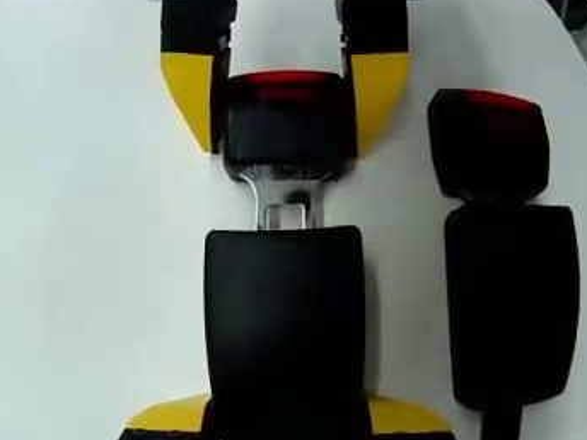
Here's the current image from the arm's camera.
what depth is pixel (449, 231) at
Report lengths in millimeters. Somewhere near 122 mm.
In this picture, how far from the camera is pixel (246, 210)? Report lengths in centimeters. Its depth is about 15 cm.
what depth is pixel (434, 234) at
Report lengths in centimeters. Depth: 14 cm.
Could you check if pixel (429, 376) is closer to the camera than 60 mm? no
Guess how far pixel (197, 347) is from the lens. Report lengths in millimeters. 130 mm from the camera.
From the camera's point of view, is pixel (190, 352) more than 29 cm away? no
